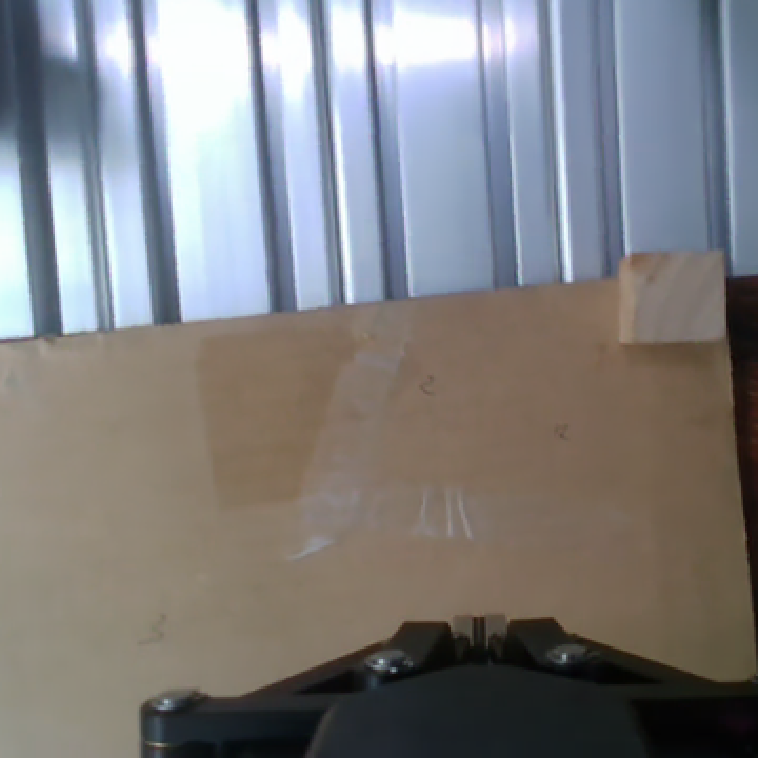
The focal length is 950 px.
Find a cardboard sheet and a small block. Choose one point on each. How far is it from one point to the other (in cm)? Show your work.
Cardboard sheet: pixel (207, 495), depth ≈ 32.5 cm
Small block: pixel (670, 287), depth ≈ 30.7 cm
Offset in the image plane ≈ 17.0 cm
Depth offset = 32.5 - 30.7 = 1.8 cm
Total distance = sqrt(offset in the image plane^2 + depth offset^2) = sqrt(17.0^2 + 1.8^2) = 17.1 cm
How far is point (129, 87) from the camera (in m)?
0.324
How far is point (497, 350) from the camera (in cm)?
33.1
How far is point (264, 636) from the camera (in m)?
0.329
